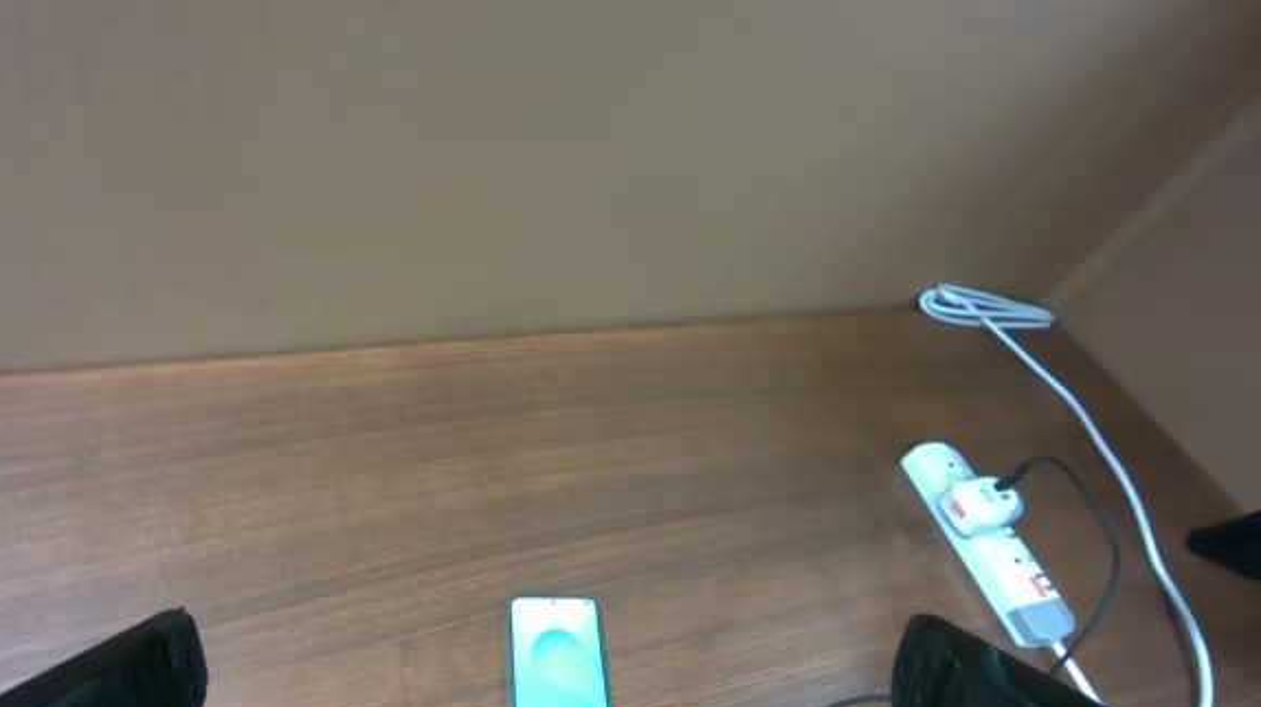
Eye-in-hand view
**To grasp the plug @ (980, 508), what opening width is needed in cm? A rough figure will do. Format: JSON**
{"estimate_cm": 6}

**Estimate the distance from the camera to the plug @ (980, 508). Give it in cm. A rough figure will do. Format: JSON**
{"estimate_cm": 65}

